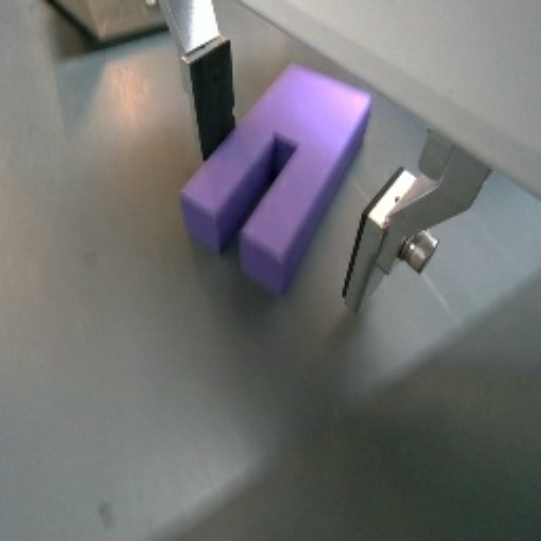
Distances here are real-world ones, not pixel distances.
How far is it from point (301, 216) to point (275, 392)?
5.3 cm

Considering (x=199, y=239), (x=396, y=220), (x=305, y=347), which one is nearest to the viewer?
(x=396, y=220)

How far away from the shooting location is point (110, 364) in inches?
5.03

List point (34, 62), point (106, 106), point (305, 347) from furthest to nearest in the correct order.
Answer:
point (34, 62) > point (106, 106) > point (305, 347)

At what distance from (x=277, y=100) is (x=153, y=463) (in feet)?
0.465

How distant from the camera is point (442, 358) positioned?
130 millimetres

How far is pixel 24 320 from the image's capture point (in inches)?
5.36

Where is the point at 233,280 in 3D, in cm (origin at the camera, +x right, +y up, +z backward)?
(-1.4, -0.3, -14.7)

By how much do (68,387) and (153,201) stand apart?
0.253ft

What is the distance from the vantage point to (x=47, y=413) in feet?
0.389

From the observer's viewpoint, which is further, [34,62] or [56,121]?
[34,62]

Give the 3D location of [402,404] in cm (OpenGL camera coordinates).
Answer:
(5.1, -3.7, -12.1)

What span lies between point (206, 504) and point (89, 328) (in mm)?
72

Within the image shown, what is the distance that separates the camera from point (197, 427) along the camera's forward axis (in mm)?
117

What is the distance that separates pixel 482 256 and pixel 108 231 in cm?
17.9

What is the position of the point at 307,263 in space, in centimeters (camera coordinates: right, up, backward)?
(2.0, 0.3, -15.2)

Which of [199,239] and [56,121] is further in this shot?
[56,121]

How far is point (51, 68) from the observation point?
0.230 meters

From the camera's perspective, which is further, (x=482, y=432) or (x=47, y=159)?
(x=47, y=159)

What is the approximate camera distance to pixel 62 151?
187 millimetres

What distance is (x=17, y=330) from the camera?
0.134 m

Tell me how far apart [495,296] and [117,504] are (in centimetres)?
16.1

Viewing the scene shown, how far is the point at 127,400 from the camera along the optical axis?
121mm
